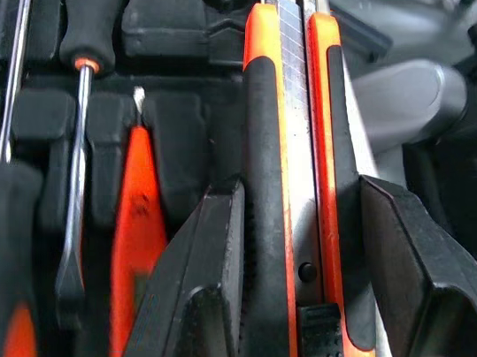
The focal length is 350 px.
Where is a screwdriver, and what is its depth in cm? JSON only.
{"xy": [141, 241], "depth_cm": 11.3}
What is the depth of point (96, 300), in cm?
10.9
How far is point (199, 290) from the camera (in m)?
0.058
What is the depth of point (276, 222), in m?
0.087
